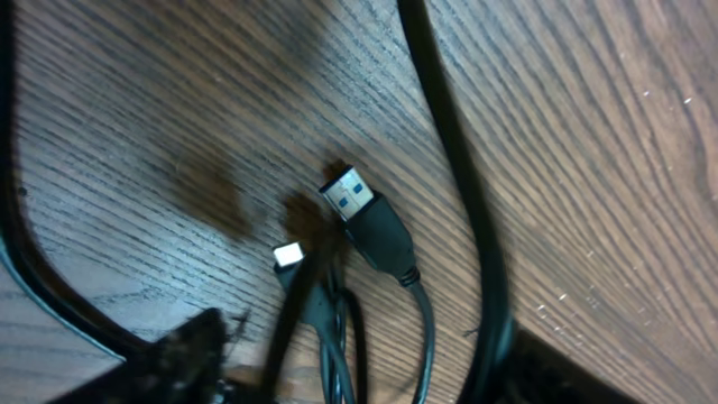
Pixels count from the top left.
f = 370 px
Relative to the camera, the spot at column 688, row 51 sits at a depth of 11.9cm.
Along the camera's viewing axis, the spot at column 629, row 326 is 18.0cm out.
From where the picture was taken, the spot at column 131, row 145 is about 9.4cm away.
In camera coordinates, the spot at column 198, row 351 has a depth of 7.9cm.
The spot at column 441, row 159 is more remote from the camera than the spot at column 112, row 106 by 2.7cm.
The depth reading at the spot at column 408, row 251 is 12.5cm.
